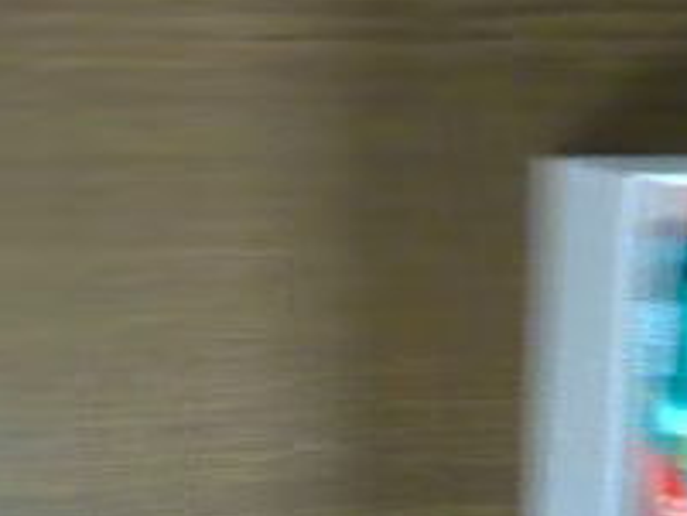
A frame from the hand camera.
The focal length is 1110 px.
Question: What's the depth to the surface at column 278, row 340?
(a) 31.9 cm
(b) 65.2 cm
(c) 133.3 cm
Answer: a

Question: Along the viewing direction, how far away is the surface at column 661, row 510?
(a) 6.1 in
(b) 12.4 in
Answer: b

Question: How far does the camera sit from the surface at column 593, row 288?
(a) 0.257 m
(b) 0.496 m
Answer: a

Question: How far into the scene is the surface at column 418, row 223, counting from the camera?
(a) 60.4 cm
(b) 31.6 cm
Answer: b

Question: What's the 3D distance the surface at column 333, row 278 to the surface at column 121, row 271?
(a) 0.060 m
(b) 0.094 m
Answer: a

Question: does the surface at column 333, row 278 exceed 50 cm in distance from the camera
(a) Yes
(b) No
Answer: b

